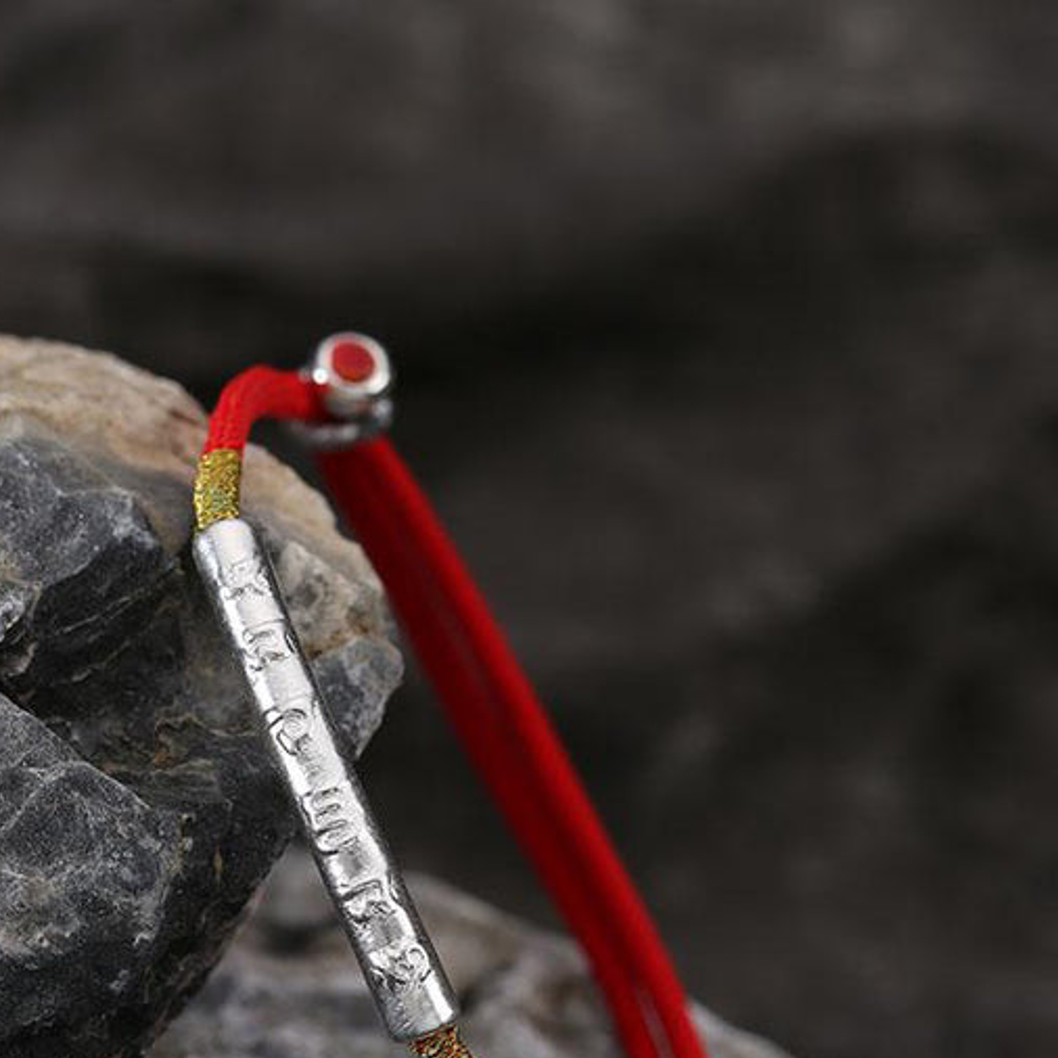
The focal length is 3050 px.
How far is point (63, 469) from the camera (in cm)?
18.2
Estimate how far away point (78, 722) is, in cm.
17.7
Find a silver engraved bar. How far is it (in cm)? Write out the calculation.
Location: (325, 787)
Edges: (216, 523), (425, 1033)
Size in pixels = sqrt((425 - 216)**2 + (1033 - 523)**2) = 551 px
Physical size ~ 3.2 cm
Depth = focal length * physical size / size in pixels = 3050 * 3.2 / 551 = 17.7 cm
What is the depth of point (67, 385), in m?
0.193
